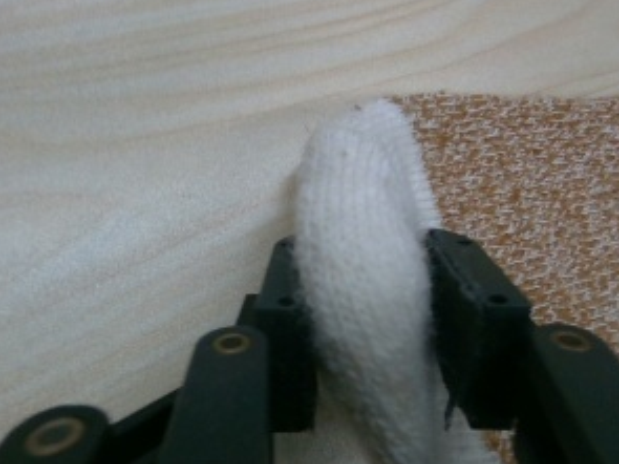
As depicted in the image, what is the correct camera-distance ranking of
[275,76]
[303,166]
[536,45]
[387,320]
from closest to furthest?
1. [387,320]
2. [303,166]
3. [275,76]
4. [536,45]

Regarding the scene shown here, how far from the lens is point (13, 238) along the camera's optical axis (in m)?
0.10

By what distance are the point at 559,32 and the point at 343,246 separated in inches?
5.59

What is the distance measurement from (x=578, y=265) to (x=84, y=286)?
123mm

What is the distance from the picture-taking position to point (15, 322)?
0.323 feet

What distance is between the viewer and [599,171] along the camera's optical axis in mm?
134

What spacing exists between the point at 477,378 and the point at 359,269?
0.087ft

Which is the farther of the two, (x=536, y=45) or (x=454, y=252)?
(x=536, y=45)

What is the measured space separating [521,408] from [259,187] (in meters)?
0.08

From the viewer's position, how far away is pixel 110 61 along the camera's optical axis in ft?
0.38

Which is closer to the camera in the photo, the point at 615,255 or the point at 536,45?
the point at 615,255

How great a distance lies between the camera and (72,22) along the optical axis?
0.12 meters

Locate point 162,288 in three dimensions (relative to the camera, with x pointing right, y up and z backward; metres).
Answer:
(-0.034, -0.013, -0.108)

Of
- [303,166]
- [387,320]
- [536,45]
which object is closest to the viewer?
[387,320]

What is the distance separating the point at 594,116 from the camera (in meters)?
0.14

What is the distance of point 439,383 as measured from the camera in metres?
0.09

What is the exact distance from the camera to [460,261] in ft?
0.28

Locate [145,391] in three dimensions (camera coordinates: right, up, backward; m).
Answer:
(-0.036, -0.035, -0.102)

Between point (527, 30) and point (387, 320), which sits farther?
point (527, 30)

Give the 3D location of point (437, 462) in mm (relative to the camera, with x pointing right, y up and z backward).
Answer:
(24, -44, -84)

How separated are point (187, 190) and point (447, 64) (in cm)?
9.3

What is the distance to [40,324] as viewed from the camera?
0.327 feet

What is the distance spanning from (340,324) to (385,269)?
12mm
